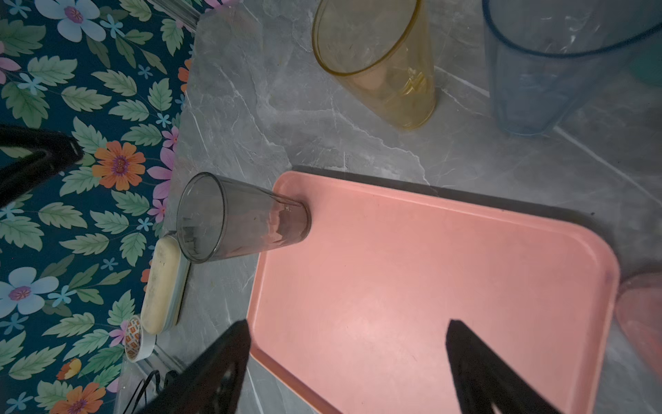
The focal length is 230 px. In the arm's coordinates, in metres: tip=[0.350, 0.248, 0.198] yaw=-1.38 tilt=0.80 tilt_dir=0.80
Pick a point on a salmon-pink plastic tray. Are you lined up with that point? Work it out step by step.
Salmon-pink plastic tray: pixel (403, 262)
Where the gripper would land if it went straight down: (428, 279)
Error right in the image ≈ -0.026 m
Error up in the image ≈ 0.016 m
Image right, in the arm's axes = (cos(yaw), sin(yaw)) = (cos(-1.38), sin(-1.38)) = (0.190, -0.982)
Image up, in the arm's axes = (-sin(yaw), cos(yaw)) = (0.982, 0.190)
Move = error right × image right + error up × image up = -0.026 × (0.190, -0.982) + 0.016 × (0.982, 0.190) = (0.011, 0.029) m
Target = tip + move = (0.350, 0.248) + (0.011, 0.029) = (0.361, 0.277) m
Distance to move = √(0.011² + 0.029²) = 0.031 m
Lined up (within 0.02 m)? 0.031 ≥ 0.02, so no
